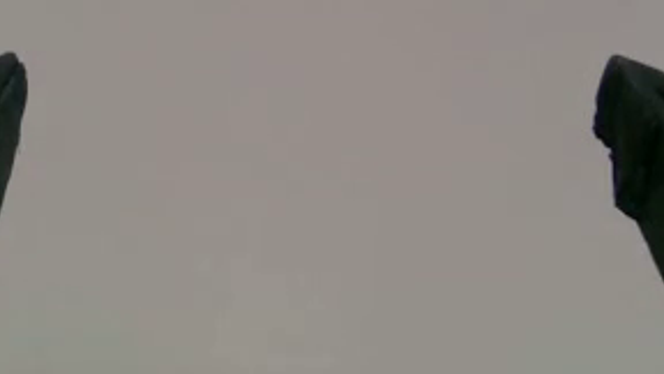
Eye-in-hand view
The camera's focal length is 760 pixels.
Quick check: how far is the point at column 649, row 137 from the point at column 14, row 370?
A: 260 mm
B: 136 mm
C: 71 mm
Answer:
A
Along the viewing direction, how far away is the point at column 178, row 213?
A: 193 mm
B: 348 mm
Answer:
B
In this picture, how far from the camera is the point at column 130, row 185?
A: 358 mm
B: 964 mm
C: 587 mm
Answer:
A
